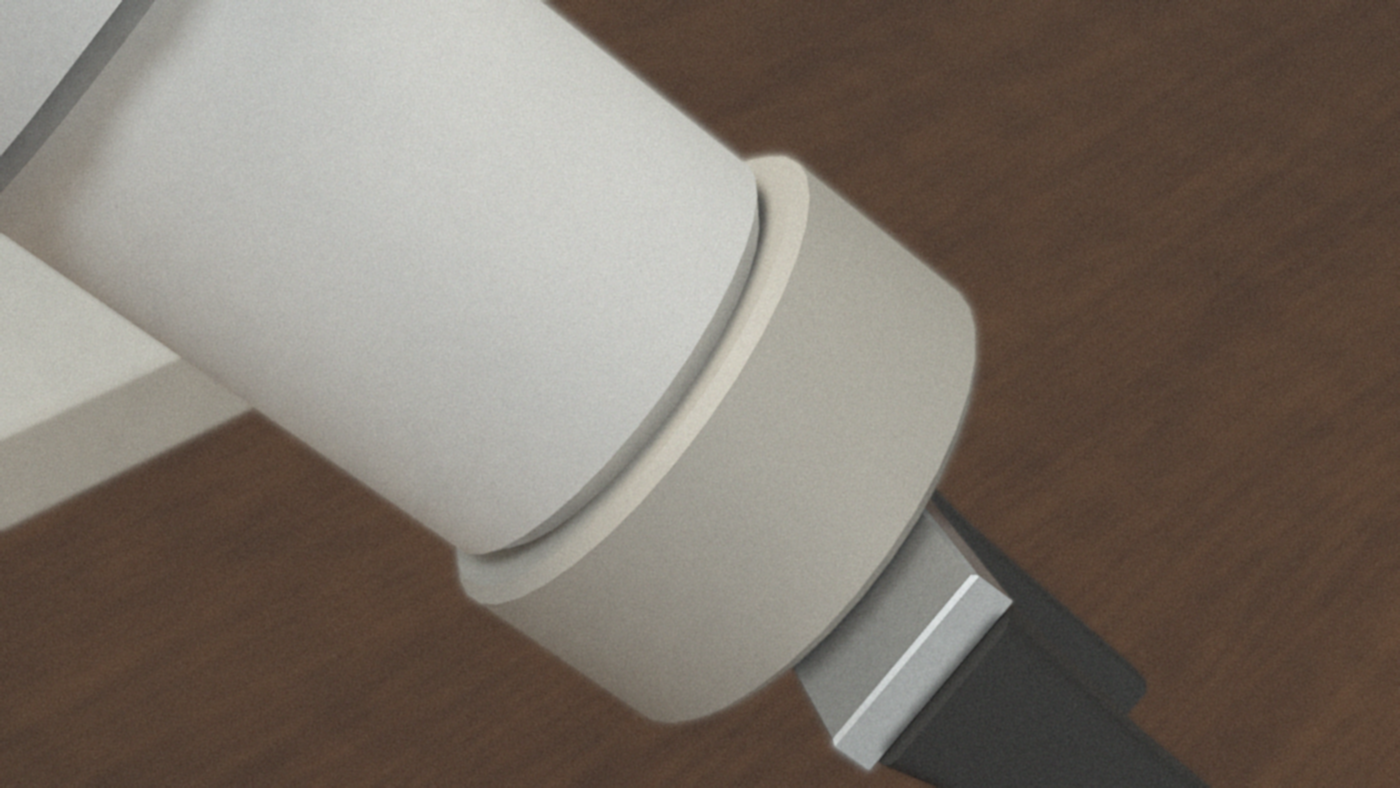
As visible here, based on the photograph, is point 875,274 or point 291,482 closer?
point 875,274

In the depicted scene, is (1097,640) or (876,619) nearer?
(876,619)

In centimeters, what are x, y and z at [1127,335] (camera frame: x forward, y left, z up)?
(227.2, -39.5, 5.4)

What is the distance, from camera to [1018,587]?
34.7 centimetres

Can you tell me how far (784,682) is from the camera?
1.803 metres

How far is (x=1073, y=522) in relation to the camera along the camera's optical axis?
2004 mm

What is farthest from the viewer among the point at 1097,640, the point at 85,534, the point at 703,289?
the point at 85,534

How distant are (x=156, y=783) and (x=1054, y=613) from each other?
1.402m

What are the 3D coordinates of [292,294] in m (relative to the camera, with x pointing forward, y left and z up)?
(0.259, 0.043, 0.010)

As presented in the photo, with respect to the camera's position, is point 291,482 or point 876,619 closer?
point 876,619

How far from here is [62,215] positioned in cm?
25.7

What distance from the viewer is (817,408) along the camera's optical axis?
27.1 centimetres

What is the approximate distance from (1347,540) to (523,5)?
1825 mm

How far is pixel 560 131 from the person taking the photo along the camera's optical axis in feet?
0.870

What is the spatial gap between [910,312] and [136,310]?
3.42 inches

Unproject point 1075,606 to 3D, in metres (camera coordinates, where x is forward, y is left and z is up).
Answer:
(1.905, -0.291, -0.165)

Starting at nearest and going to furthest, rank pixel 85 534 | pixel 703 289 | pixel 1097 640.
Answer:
pixel 703 289 → pixel 1097 640 → pixel 85 534

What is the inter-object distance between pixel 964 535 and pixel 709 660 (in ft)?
0.244

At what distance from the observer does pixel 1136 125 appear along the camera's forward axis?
2666 mm

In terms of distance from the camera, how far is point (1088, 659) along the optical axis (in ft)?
1.158

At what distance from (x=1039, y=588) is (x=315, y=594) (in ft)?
5.092

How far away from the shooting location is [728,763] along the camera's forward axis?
1.721 metres

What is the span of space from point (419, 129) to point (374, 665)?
1.564 meters
